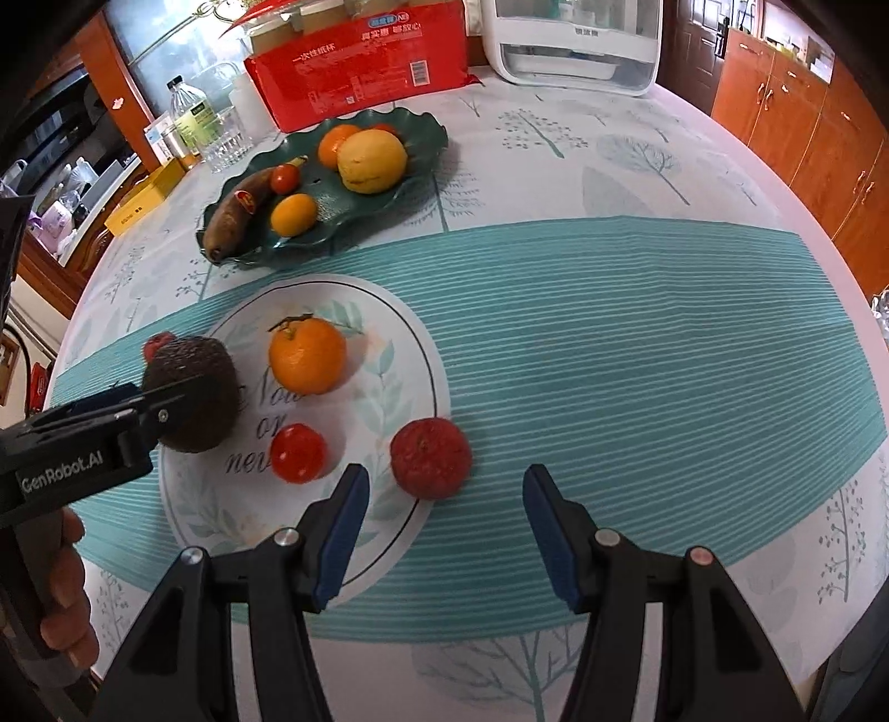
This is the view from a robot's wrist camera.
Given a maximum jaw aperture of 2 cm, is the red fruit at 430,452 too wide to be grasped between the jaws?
yes
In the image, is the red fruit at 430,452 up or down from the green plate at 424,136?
down
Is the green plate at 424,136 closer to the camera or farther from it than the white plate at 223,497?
farther
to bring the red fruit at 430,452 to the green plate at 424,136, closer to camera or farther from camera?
farther
